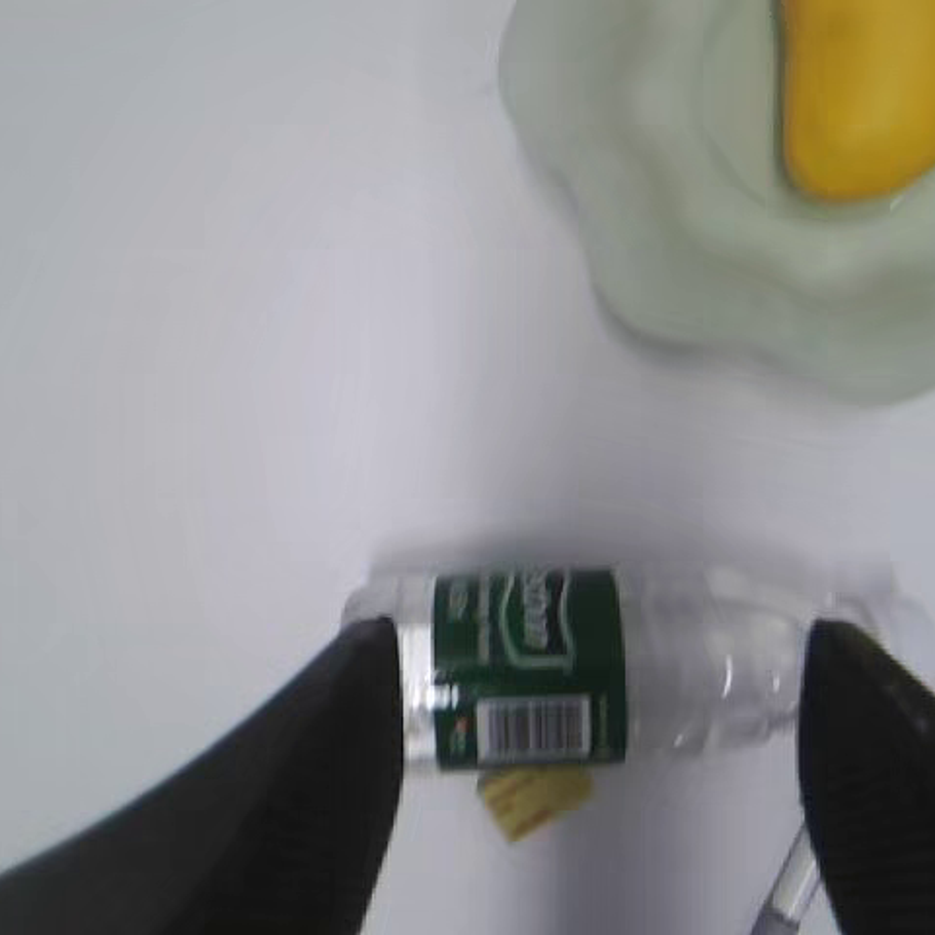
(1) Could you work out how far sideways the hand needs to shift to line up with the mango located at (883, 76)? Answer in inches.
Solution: Something like 3 in right.
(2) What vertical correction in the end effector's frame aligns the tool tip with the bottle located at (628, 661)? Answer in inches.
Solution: Move the gripper 3 in down.
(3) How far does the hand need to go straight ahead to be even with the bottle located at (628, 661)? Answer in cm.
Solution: About 13 cm, forward only.
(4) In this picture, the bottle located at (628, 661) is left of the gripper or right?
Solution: The bottle located at (628, 661)? right.
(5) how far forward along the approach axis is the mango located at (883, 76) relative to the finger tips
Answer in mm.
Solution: Estimated 193 mm.
